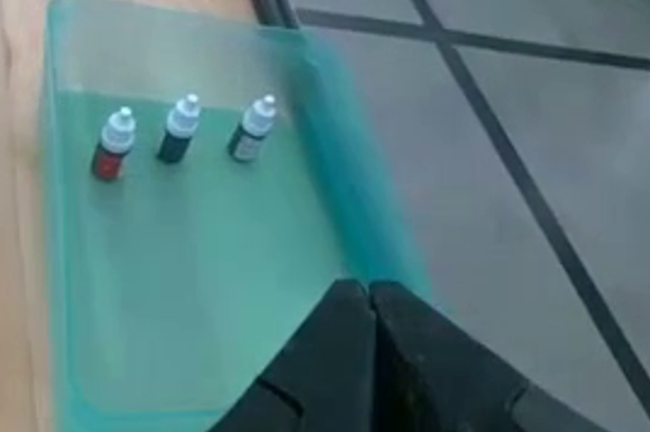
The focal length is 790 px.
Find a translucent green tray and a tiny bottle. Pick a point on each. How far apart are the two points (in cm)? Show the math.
Translucent green tray: pixel (204, 246), depth ~ 45.1 cm
Tiny bottle: pixel (253, 132), depth ~ 49.0 cm
Offset across the image ~ 7.3 cm
Depth offset = 49.0 - 45.1 = 3.9 cm
Total distance = sqrt(offset across the image**2 + depth offset**2) = sqrt(7.3**2 + 3.9**2) = 8.3 cm
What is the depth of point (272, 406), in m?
0.07
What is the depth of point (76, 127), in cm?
47.2
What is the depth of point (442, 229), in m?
1.91
